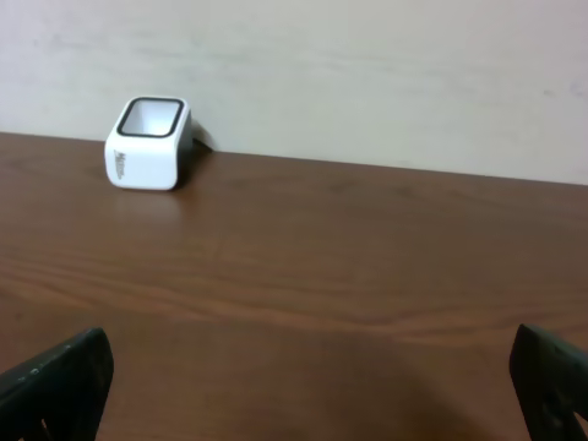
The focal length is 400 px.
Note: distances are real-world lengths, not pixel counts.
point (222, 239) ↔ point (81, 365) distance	345 millimeters
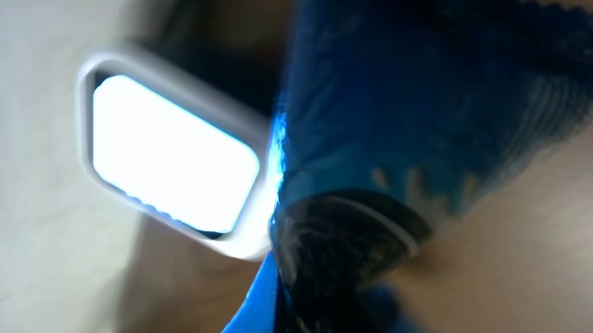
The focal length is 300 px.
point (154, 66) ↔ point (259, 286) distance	115 millimeters
